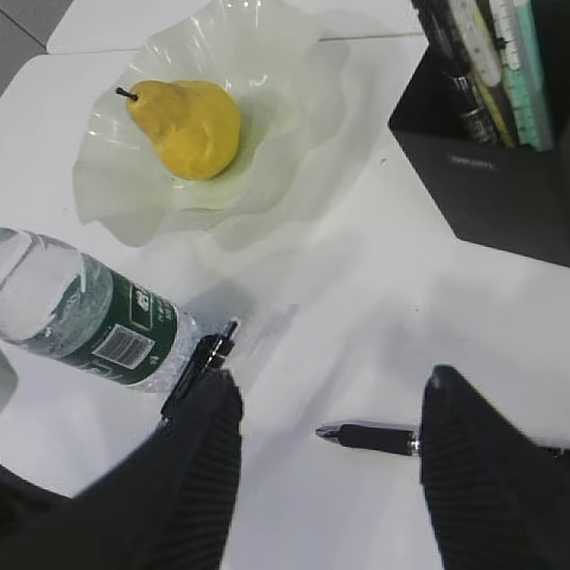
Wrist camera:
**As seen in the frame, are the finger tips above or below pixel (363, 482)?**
Above

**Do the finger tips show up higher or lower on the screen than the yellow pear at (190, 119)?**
Lower

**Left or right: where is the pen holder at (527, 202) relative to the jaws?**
right

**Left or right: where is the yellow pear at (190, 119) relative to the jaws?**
left

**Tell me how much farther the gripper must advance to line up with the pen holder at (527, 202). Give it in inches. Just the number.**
5.2

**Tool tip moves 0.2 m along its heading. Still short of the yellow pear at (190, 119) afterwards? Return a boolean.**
True

